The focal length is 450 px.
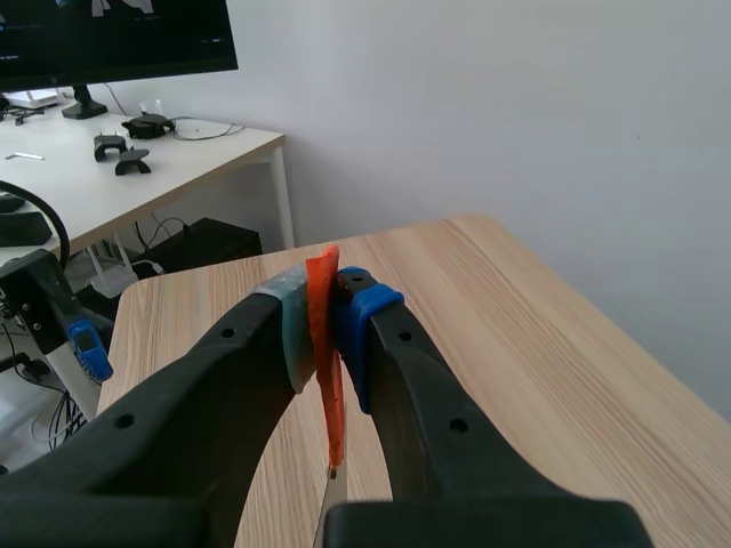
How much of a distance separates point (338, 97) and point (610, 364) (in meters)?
0.811

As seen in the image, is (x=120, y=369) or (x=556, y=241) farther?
(x=556, y=241)

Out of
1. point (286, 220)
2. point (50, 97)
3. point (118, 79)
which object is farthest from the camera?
point (50, 97)

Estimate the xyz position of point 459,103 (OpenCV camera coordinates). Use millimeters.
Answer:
(175, -340, 898)

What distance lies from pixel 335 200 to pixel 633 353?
0.850 metres

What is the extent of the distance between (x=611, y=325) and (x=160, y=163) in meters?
0.966

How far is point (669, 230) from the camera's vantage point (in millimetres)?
822

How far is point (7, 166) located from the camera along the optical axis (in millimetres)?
1031

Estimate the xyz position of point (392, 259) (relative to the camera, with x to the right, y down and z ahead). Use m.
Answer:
(0.030, -0.018, 0.683)

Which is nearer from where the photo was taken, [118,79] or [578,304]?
[578,304]

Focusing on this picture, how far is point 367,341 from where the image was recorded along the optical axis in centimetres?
10.2

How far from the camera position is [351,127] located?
3.472 ft

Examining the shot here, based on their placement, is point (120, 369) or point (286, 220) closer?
point (120, 369)

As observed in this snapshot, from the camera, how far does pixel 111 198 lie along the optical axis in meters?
0.882

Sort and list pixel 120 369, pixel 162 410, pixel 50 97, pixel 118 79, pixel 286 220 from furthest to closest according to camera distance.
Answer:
pixel 50 97 → pixel 286 220 → pixel 118 79 → pixel 120 369 → pixel 162 410

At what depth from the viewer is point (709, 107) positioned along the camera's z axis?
696 millimetres

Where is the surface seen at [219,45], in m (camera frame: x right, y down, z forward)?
(-0.326, -0.483, 0.943)

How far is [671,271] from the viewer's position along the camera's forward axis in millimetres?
861

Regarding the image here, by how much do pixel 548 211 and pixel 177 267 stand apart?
0.902m

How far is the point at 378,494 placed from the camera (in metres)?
0.398

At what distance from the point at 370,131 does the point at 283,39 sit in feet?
0.954

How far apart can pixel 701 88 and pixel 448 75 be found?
424 mm

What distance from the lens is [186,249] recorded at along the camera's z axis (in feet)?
3.949
